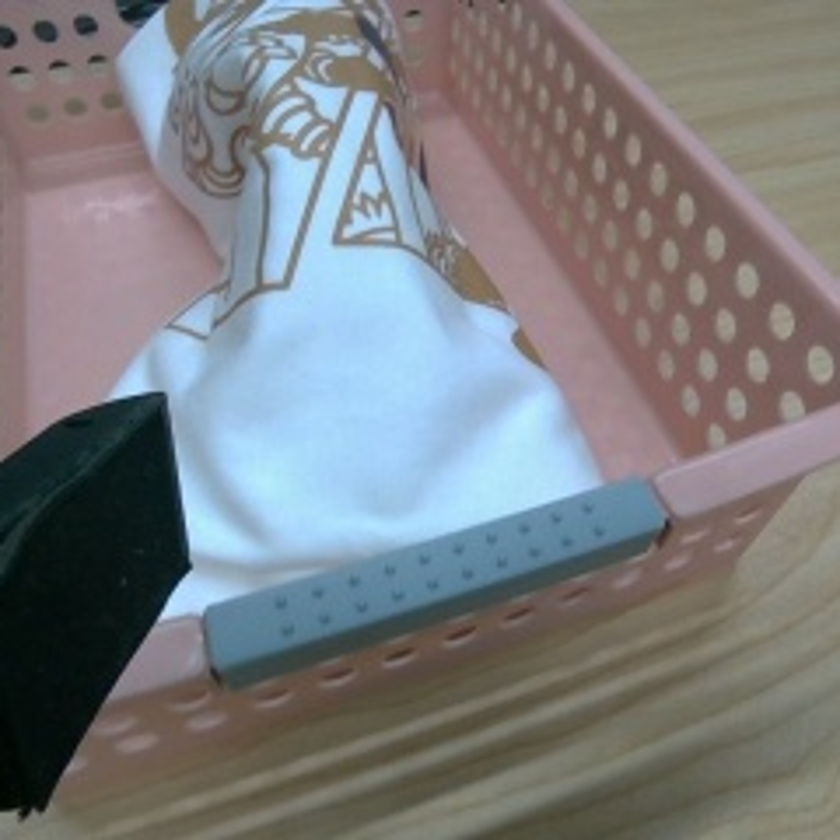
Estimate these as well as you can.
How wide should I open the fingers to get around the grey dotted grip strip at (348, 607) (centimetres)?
1.3 centimetres
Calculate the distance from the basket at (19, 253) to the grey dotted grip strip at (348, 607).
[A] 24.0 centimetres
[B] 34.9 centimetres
A
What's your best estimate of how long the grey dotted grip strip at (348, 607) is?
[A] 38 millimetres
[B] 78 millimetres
B
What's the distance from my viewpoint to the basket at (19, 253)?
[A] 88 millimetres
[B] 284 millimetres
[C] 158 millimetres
B
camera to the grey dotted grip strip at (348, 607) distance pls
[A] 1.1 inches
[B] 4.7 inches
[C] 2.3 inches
B
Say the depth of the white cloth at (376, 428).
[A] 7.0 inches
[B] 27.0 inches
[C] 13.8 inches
A
